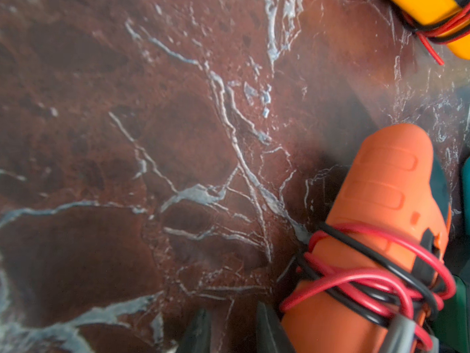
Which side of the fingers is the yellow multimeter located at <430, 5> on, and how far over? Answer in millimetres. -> Right by 117 mm.
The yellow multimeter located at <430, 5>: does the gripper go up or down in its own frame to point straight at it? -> Up.
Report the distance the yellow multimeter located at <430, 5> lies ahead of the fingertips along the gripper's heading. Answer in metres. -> 0.102 m.
